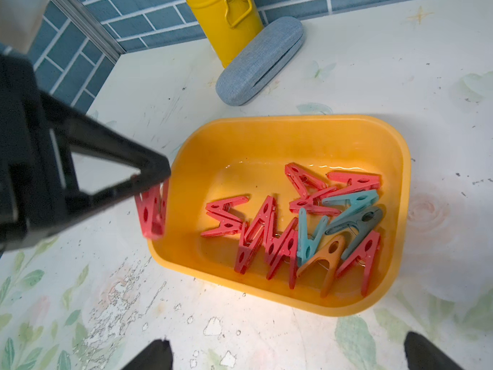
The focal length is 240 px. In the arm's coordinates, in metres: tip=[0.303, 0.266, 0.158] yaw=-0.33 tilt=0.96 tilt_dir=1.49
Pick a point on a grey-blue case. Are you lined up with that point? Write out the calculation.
Grey-blue case: at (269, 51)
Going straight down, the gripper lands at: (336, 341)
Offset right in the picture ≈ -0.057 m
Offset up in the picture ≈ 0.351 m
Picture right, in the arm's axes = (cos(yaw), sin(yaw)) = (cos(-0.33), sin(-0.33)) = (0.946, -0.324)
Picture up, in the arm's axes = (-sin(yaw), cos(yaw)) = (0.324, 0.946)
Move = offset right * picture right + offset up * picture up = -0.057 * (0.946, -0.324) + 0.351 * (0.324, 0.946) = (0.060, 0.351) m
New position = tip + move = (0.303, 0.266) + (0.060, 0.351) = (0.363, 0.617) m
Distance to move = sqrt(0.060^2 + 0.351^2) = 0.356 m
Lined up (within 0.02 m)? 0.356 >= 0.02, so no
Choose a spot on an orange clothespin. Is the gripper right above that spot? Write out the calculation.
Orange clothespin: at (329, 253)
Going straight down, the gripper lands at: (336, 341)
Offset right in the picture ≈ 0.003 m
Offset up in the picture ≈ 0.072 m
Picture right, in the arm's axes = (cos(yaw), sin(yaw)) = (cos(-0.33), sin(-0.33)) = (0.946, -0.324)
Picture up, in the arm's axes = (-sin(yaw), cos(yaw)) = (0.324, 0.946)
Move = offset right * picture right + offset up * picture up = 0.003 * (0.946, -0.324) + 0.072 * (0.324, 0.946) = (0.026, 0.067) m
New position = tip + move = (0.303, 0.266) + (0.026, 0.067) = (0.329, 0.333) m
Distance to move = sqrt(0.026^2 + 0.067^2) = 0.072 m
Lined up (within 0.02 m)? 0.072 >= 0.02, so no
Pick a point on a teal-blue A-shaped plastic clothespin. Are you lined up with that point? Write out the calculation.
Teal-blue A-shaped plastic clothespin: at (307, 246)
Going straight down, the gripper lands at: (336, 341)
Offset right in the picture ≈ -0.019 m
Offset up in the picture ≈ 0.080 m
Picture right, in the arm's axes = (cos(yaw), sin(yaw)) = (cos(-0.33), sin(-0.33)) = (0.946, -0.324)
Picture up, in the arm's axes = (-sin(yaw), cos(yaw)) = (0.324, 0.946)
Move = offset right * picture right + offset up * picture up = -0.019 * (0.946, -0.324) + 0.080 * (0.324, 0.946) = (0.008, 0.082) m
New position = tip + move = (0.303, 0.266) + (0.008, 0.082) = (0.311, 0.348) m
Distance to move = sqrt(0.008^2 + 0.082^2) = 0.082 m
Lined up (within 0.02 m)? 0.082 >= 0.02, so no
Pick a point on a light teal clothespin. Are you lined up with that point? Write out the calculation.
Light teal clothespin: at (360, 199)
Going straight down, the gripper lands at: (336, 341)
Offset right in the picture ≈ 0.038 m
Offset up in the picture ≈ 0.125 m
Picture right, in the arm's axes = (cos(yaw), sin(yaw)) = (cos(-0.33), sin(-0.33)) = (0.946, -0.324)
Picture up, in the arm's axes = (-sin(yaw), cos(yaw)) = (0.324, 0.946)
Move = offset right * picture right + offset up * picture up = 0.038 * (0.946, -0.324) + 0.125 * (0.324, 0.946) = (0.076, 0.106) m
New position = tip + move = (0.303, 0.266) + (0.076, 0.106) = (0.379, 0.372) m
Distance to move = sqrt(0.076^2 + 0.106^2) = 0.130 m
Lined up (within 0.02 m)? 0.130 >= 0.02, so no
